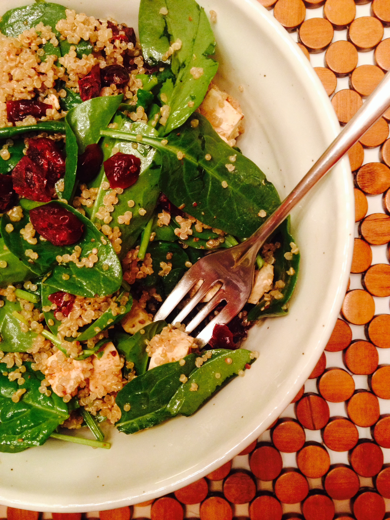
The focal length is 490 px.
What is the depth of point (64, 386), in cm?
15.7
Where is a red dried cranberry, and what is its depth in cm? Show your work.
Location: (57, 224)
Opposite edges: (29, 211), (80, 236)
Apparent span = √((80 - 29)² + (236 - 211)²) = 57 px
Actual span ≈ 1.7 cm
Depth = focal length · actual span / apparent span = 490 · 1.7 / 57 = 14.6 cm
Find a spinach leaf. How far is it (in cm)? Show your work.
Location: (211, 178)
Opposite edges: (105, 129), (264, 218)
Apparent span = √((264 - 105)² + (218 - 129)²) = 182 px
Actual span ≈ 5.8 cm
Depth = focal length · actual span / apparent span = 490 · 5.8 / 182 = 15.6 cm
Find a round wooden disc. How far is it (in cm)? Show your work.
Location: (340, 435)
Opposite edges: (323, 429), (358, 440)
Apparent span = √((358 - 323)² + (440 - 429)²) = 37 px
Actual span ≈ 1.4 cm
Depth = focal length · actual span / apparent span = 490 · 1.4 / 37 = 18.5 cm
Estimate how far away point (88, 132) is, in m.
0.150
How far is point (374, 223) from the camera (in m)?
0.187
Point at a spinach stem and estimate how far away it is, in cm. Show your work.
Location: (81, 441)
Opposite edges: (50, 435), (111, 446)
Apparent span = √((111 - 50)² + (446 - 435)²) = 62 px
Actual span ≈ 2.0 cm
Depth = focal length · actual span / apparent span = 490 · 2.0 / 62 = 15.8 cm
